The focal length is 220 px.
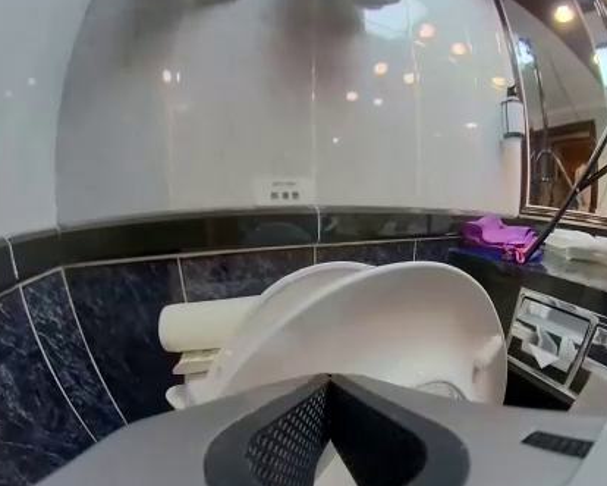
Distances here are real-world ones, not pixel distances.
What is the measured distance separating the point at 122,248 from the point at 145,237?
0.157 ft

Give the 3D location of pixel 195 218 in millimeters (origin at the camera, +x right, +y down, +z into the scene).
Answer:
(-170, -41, 338)

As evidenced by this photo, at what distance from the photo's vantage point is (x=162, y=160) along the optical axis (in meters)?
0.314

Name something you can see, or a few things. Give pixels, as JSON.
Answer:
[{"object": "seat", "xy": [376, 317]}]

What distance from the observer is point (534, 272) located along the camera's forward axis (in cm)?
28.1

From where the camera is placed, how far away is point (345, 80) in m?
0.360

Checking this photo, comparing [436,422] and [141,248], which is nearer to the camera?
[436,422]

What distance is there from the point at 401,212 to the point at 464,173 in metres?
0.229

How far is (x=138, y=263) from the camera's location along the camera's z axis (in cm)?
32.6

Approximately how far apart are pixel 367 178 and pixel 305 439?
40.2cm

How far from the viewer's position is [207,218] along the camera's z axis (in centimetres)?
34.3

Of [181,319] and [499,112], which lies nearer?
[181,319]

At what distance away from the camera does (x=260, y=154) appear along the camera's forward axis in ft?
1.147

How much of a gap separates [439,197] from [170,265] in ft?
1.818

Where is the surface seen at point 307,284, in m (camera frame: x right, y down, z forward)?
(0.003, 0.038, 0.201)

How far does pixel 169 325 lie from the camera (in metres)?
0.281

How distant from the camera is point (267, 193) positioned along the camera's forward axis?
362mm

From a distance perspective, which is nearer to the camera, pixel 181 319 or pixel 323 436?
pixel 323 436
